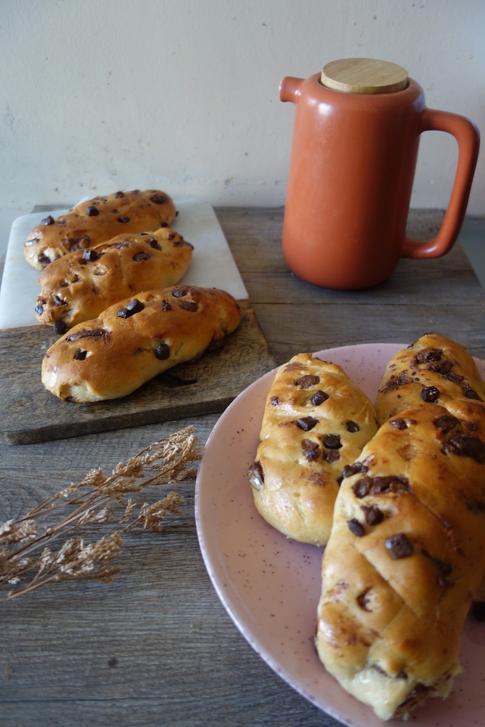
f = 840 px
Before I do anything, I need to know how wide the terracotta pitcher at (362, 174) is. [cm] ~18.9 cm
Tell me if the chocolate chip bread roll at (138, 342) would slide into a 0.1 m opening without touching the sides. Yep
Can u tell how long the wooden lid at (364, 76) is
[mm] ~67 mm
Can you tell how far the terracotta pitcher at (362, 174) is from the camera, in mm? ~675 mm
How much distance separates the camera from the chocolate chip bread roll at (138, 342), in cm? ~63.0 cm
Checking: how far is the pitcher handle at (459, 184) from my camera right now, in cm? ~68.6 cm
